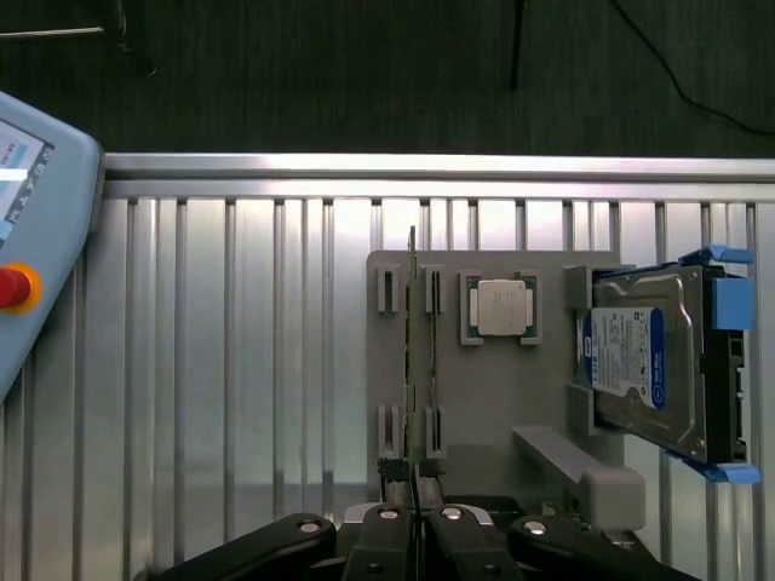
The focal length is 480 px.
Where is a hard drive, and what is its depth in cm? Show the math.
Position in the image: (660, 366)
Endpoints: (660, 268), (664, 447)
Size in pixels = sqrt((664 - 660)**2 + (447 - 268)**2) = 179 px
Real size ~ 10.2 cm
Distance from the camera = focal length * real size / size in pixels = 480 * 10.2 / 179 = 27.4 cm
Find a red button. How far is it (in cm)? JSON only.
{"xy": [19, 295], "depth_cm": 33.3}
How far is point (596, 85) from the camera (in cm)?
127.7
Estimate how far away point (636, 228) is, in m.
0.399
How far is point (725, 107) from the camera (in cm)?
129.4
